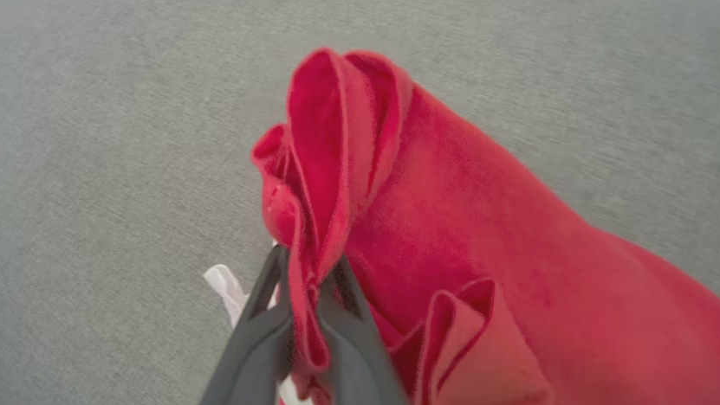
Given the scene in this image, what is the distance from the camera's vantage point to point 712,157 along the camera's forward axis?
22.2cm

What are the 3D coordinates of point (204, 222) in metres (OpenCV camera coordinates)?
(-0.088, 0.012, 0.234)

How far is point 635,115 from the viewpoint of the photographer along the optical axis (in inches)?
9.24

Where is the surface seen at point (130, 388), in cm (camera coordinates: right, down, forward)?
(-11.9, 9.8, 21.3)

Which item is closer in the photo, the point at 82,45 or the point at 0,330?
the point at 0,330

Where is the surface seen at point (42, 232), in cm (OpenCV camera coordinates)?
(-20.5, 2.0, 25.1)

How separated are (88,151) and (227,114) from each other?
10.2 centimetres

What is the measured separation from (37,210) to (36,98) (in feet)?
0.338

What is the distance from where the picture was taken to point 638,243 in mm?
208

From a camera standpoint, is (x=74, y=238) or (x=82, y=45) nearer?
(x=74, y=238)

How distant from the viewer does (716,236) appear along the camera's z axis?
0.679ft

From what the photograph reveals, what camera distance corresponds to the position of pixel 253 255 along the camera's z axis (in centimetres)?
22.3

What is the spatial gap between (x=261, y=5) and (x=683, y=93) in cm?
26.1

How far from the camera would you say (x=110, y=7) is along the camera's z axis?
328 mm

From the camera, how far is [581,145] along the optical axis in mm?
229

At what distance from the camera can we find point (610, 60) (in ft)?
0.827

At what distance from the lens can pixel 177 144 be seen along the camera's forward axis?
25.6cm

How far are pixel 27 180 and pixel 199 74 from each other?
143 millimetres

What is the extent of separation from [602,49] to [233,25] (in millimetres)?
234

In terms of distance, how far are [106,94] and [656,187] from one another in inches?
13.17
